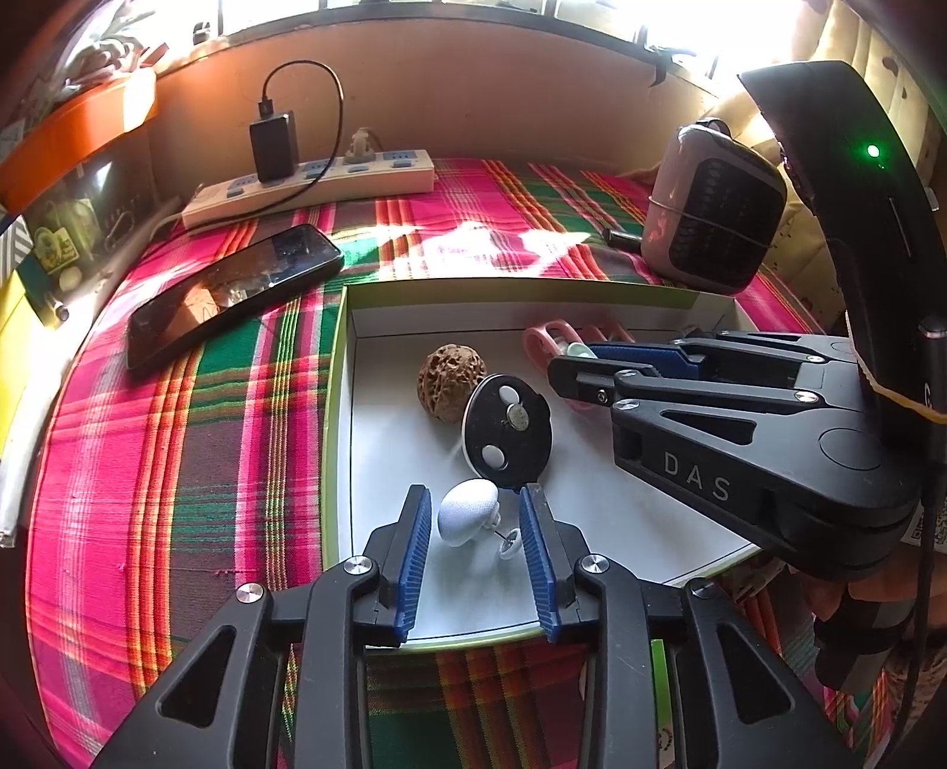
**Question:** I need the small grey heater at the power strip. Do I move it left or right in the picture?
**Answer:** left

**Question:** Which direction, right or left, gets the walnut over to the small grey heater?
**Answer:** right

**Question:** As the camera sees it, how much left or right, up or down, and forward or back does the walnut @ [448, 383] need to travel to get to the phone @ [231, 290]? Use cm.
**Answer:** left by 14.1 centimeters, up by 6.3 centimeters and forward by 4.5 centimeters

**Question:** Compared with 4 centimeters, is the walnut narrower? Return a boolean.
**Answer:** true

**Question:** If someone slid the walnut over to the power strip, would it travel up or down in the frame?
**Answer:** up

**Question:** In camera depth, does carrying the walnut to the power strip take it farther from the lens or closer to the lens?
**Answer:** farther

